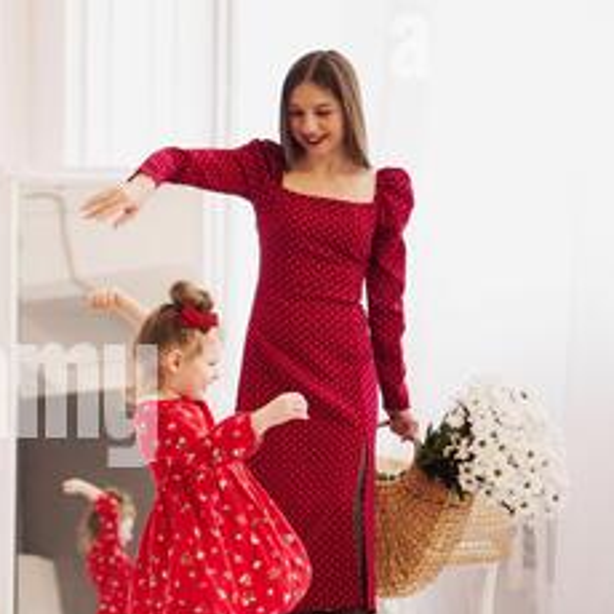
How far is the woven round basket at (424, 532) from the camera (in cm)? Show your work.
Edge pixels: (409, 465), (409, 596)
True span: about 33.1 cm
Span in pixels = 596 - 465 = 131 px
Focal length: about 3040 px
Depth = focal length * true span / span in pixels = 3040 * 33.1 / 131 = 768.1 cm
